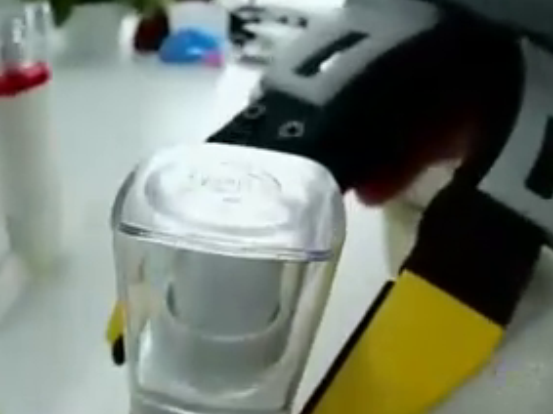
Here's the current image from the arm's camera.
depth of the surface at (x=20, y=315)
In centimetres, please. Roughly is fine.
Approx. 20 centimeters
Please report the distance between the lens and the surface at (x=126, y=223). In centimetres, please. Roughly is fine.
Approx. 5 centimeters
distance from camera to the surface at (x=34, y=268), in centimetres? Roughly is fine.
Approx. 23 centimeters
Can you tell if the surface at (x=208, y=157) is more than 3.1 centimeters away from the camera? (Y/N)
Y
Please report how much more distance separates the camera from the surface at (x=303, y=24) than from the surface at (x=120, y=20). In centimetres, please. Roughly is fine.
Approx. 55 centimeters
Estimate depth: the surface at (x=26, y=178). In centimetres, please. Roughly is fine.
Approx. 20 centimeters
